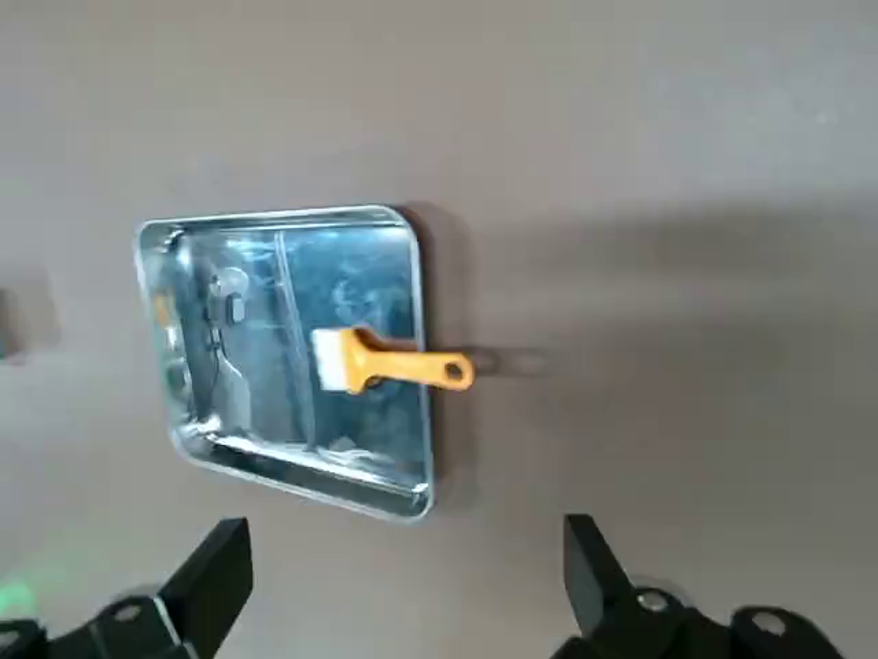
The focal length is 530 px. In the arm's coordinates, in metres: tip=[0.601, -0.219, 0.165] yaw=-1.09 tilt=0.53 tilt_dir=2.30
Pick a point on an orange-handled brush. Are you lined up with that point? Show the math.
Orange-handled brush: at (391, 365)
Where the gripper would land: (572, 368)
Gap right in the picture ≈ -0.105 m
Gap up in the picture ≈ -0.007 m
Picture right, in the arm's axes = (cos(yaw), sin(yaw)) = (cos(-1.09), sin(-1.09)) = (0.462, -0.887)
Picture up, in the arm's axes = (-sin(yaw), cos(yaw)) = (0.887, 0.462)
Move = gap right × picture right + gap up × picture up = -0.105 × (0.462, -0.887) + (-0.007) × (0.887, 0.462) = (-0.055, 0.090) m
Goal = tip + move = (0.601, -0.219) + (-0.055, 0.090) = (0.546, -0.129) m
Distance to move = √((-0.055)² + 0.090²) = 0.105 m
Lined up (within 0.02 m)? 0.105 ≥ 0.02, so no
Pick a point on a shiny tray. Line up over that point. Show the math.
Shiny tray: at (262, 413)
Where the gripper would land: (572, 368)
Gap right in the picture ≈ -0.250 m
Gap up in the picture ≈ -0.075 m
Picture right, in the arm's axes = (cos(yaw), sin(yaw)) = (cos(-1.09), sin(-1.09)) = (0.462, -0.887)
Picture up, in the arm's axes = (-sin(yaw), cos(yaw)) = (0.887, 0.462)
Move = gap right × picture right + gap up × picture up = -0.250 × (0.462, -0.887) + (-0.075) × (0.887, 0.462) = (-0.182, 0.187) m
Goal = tip + move = (0.601, -0.219) + (-0.182, 0.187) = (0.419, -0.032) m
Distance to move = √((-0.182)² + 0.187²) = 0.261 m
Already lined up (within 0.02 m)? 0.261 ≥ 0.02, so no
